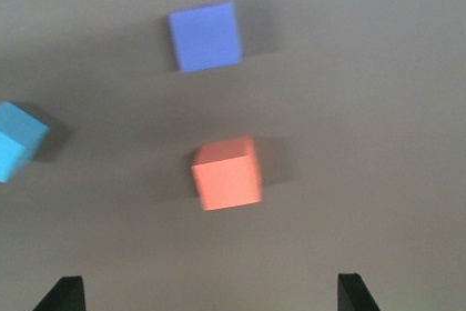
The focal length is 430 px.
Which way should a wrist camera swing, left or right, to re-center its view from the blue block at (2, 142) to the orange block at (228, 173)?
A. right B. left
A. right
Starting from the centre of the picture, which direction leads toward the blue block at (2, 142), right or left?
A. left B. right
A. left
